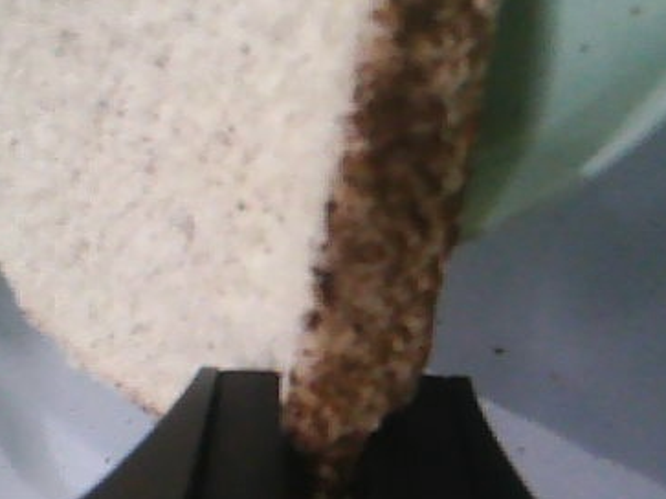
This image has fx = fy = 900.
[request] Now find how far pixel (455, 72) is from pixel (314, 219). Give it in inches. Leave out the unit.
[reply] 1.7
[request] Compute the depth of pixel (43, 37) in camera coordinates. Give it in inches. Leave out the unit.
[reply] 6.1
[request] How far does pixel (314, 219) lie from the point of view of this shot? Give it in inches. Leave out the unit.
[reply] 4.9
